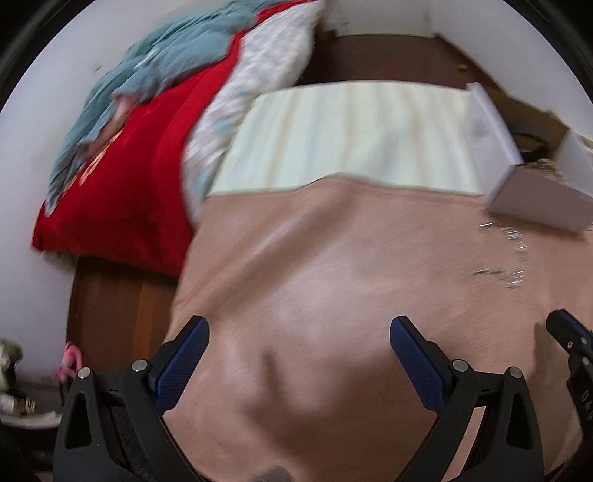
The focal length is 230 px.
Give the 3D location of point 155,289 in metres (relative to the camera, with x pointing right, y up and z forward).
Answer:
(-0.598, -0.158, 0.808)

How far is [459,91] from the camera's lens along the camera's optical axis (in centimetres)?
21.7

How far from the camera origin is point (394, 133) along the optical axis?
0.208 m

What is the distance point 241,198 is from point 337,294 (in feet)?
0.464

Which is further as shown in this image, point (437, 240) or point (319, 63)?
point (319, 63)

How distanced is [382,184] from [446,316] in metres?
0.127

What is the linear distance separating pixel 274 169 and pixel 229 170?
0.197 ft

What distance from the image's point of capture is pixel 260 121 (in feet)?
0.917

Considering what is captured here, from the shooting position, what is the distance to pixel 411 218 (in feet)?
0.578

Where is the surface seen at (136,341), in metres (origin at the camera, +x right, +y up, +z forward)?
(-0.710, -0.393, 0.754)

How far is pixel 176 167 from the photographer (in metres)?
0.238

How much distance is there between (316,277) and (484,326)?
14.8 cm

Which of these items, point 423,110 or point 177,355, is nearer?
point 177,355

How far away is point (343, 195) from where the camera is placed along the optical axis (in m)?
0.193

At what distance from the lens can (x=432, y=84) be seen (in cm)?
82.6

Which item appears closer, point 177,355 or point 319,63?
point 177,355

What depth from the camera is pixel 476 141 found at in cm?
16.0

